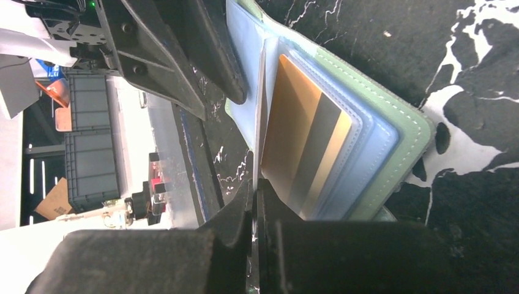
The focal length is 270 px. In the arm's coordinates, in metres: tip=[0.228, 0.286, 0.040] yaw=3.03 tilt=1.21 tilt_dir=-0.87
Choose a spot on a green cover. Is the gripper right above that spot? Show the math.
Green cover: at (404, 116)
Going straight down, the gripper lands at: (278, 180)
Gap right in the image ≈ 0.073 m
Gap up in the image ≈ 0.040 m
Image right, in the arm's axes = (cos(yaw), sin(yaw)) = (cos(3.03), sin(3.03)) = (-0.994, 0.111)
Image up, in the arm's axes = (-sin(yaw), cos(yaw)) = (-0.111, -0.994)
Move = gap right × image right + gap up × image up = 0.073 × (-0.994, 0.111) + 0.040 × (-0.111, -0.994) = (-0.077, -0.032) m
Goal = tip + move = (0.228, 0.286) + (-0.077, -0.032) = (0.151, 0.254) m
Distance to move = √((-0.077)² + (-0.032)²) = 0.083 m
Lined up (within 0.02 m)? 0.083 ≥ 0.02, so no
